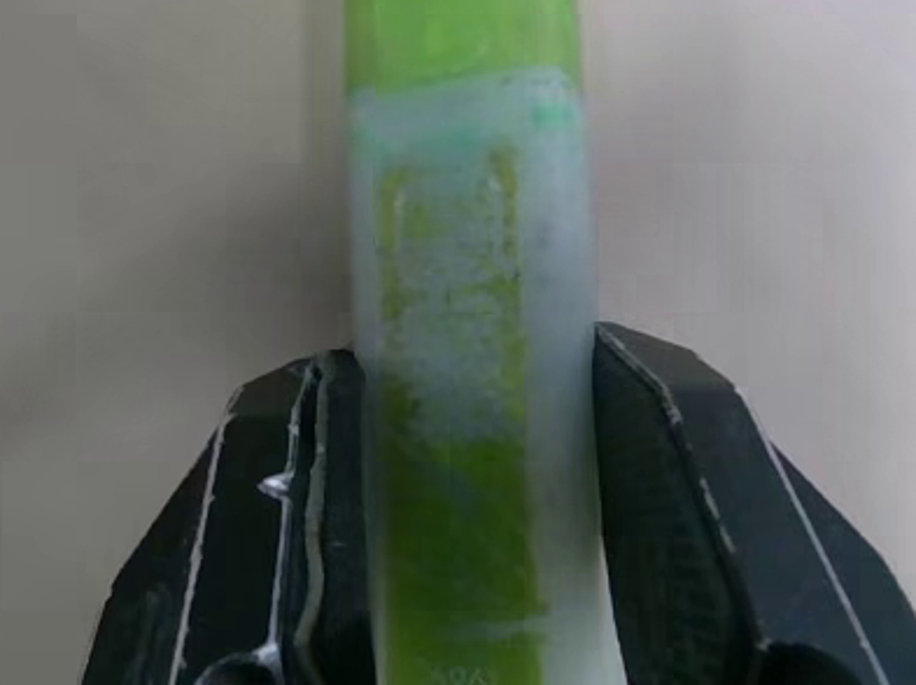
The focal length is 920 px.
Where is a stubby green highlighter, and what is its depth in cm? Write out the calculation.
Location: (462, 276)
Edge pixels: (355, 314), (595, 301)
Size in pixels = sqrt((595 - 355)**2 + (314 - 301)**2) = 240 px
Actual size ~ 2.4 cm
Distance from the camera = focal length * actual size / size in pixels = 920 * 2.4 / 240 = 9.2 cm
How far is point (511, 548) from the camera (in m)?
0.09
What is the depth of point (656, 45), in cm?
10.6
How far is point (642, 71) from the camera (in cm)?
10.6
